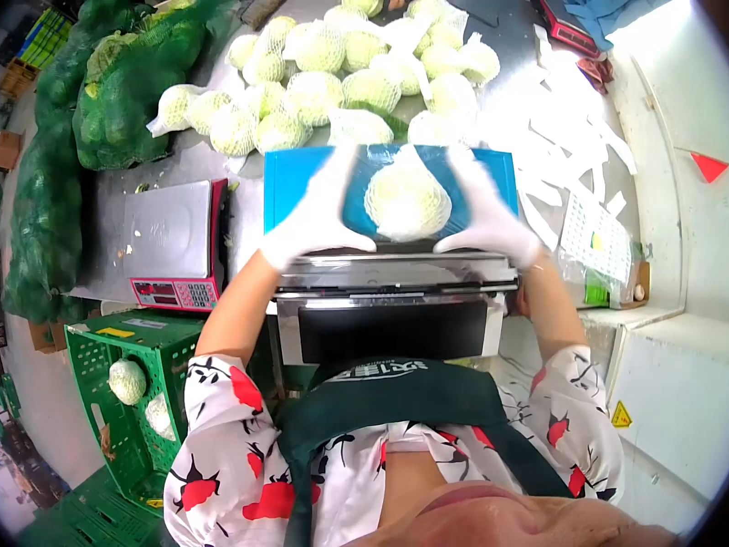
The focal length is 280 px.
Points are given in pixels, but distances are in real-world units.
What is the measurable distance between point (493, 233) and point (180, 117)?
770 millimetres

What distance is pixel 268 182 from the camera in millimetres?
470

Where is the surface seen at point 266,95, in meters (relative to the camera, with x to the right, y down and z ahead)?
(-0.219, -0.410, 0.521)

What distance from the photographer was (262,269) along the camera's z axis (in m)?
0.336

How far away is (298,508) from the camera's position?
0.157 metres

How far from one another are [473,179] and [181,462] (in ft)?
1.547

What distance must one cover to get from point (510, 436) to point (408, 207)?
0.993 feet

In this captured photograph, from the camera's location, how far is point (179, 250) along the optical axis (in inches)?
20.78

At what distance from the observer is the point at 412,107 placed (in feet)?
2.069

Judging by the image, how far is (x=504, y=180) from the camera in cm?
47.4

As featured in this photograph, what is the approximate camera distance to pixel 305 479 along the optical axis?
0.187 m

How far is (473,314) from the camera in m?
0.559

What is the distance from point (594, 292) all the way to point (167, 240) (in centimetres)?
116.6

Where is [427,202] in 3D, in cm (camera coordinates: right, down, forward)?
(8.7, -9.7, 37.0)

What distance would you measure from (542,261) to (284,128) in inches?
21.31

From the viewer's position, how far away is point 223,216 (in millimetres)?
626

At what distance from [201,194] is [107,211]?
19.39 inches

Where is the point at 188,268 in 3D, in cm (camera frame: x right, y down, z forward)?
(-38.6, -1.2, 53.1)
